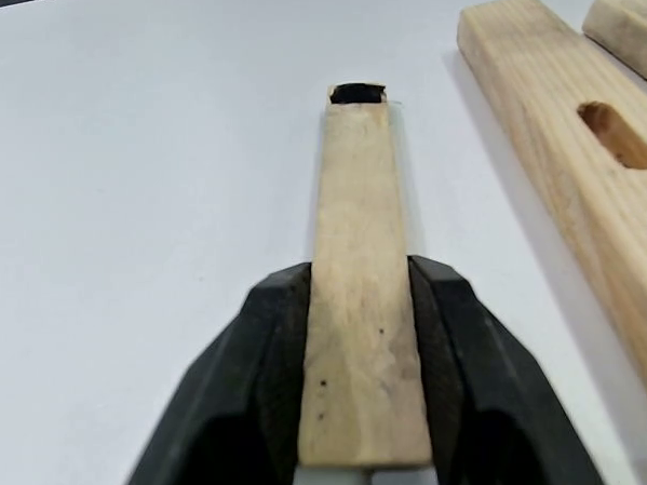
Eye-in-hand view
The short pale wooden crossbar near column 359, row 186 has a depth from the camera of 11.5 cm.
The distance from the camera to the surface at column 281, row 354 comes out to 6.5 cm.
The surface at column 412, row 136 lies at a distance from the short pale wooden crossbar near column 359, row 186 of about 5.9 cm.
